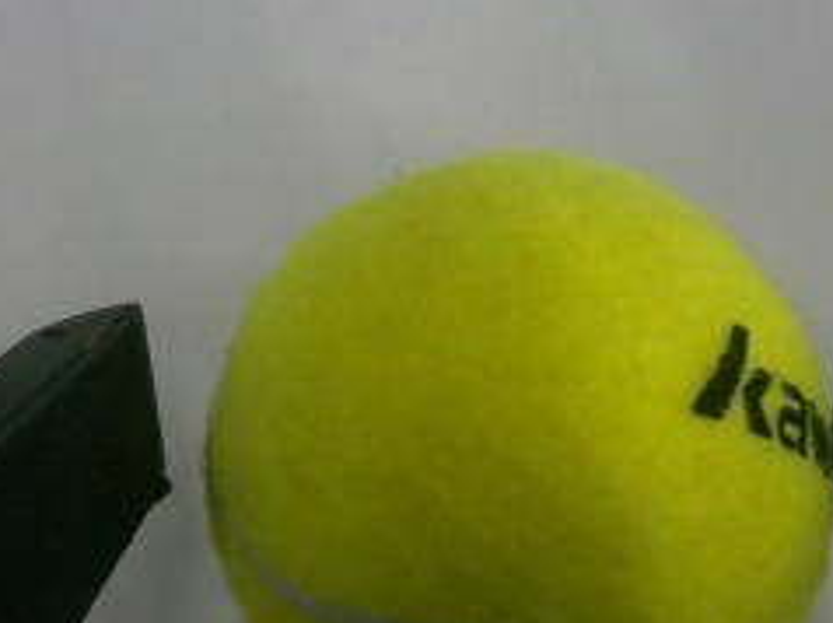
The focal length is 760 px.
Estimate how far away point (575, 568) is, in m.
0.062
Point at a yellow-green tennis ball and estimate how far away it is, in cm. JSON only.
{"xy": [519, 477], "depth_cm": 6.3}
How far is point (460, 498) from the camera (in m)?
0.063
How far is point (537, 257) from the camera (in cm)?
6.9
